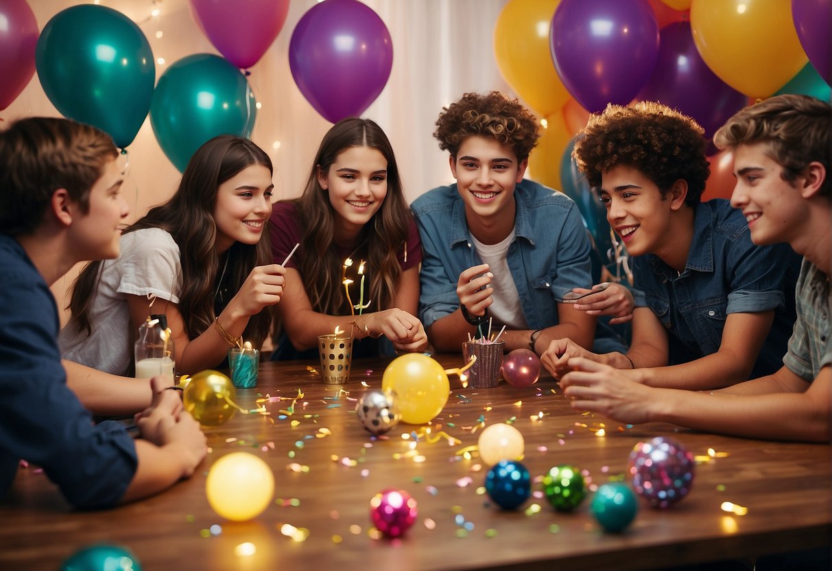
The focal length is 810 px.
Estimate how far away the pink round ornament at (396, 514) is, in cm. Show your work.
Opposite edges: (393, 489), (393, 538)
True span: about 6.9 cm
Apparent span = 538 - 489 = 49 px
Depth = focal length * true span / apparent span = 810 * 6.9 / 49 = 114.1 cm
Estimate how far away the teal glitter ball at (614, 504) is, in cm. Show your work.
Opposite edges: (615, 481), (615, 534)
True span: about 7.5 cm
Apparent span = 534 - 481 = 53 px
Depth = focal length * true span / apparent span = 810 * 7.5 / 53 = 114.6 cm
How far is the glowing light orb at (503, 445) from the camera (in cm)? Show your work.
Opposite edges: (477, 445), (524, 445)
True span: about 8.5 cm
Apparent span = 524 - 477 = 47 px
Depth = focal length * true span / apparent span = 810 * 8.5 / 47 = 146.5 cm
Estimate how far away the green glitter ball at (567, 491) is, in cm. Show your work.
Opposite edges: (564, 465), (564, 512)
True span: about 7.2 cm
Apparent span = 512 - 465 = 47 px
Depth = focal length * true span / apparent span = 810 * 7.2 / 47 = 124.1 cm
